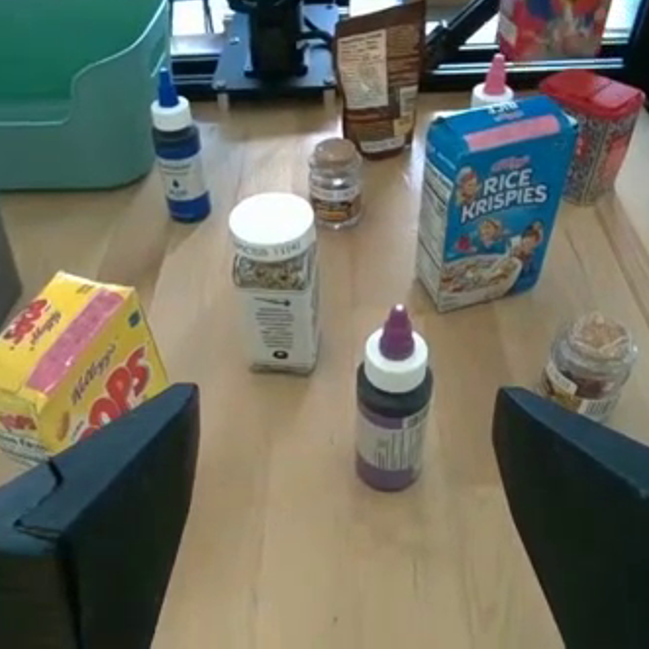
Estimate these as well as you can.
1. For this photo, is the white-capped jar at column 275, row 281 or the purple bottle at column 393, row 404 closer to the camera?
purple bottle
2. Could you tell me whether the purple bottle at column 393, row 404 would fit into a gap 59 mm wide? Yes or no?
Yes
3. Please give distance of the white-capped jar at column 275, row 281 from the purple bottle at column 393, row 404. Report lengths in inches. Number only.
3.8
